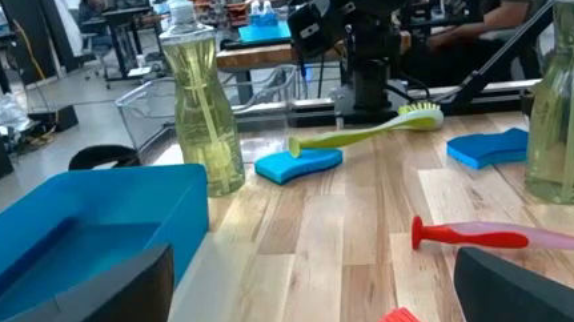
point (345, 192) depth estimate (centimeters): 51.1
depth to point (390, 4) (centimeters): 52.3
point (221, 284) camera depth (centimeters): 36.2
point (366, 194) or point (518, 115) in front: point (366, 194)
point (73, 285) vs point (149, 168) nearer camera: point (73, 285)
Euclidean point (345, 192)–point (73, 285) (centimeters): 30.8
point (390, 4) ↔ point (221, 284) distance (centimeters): 37.6
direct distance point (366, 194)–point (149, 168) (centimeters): 25.0
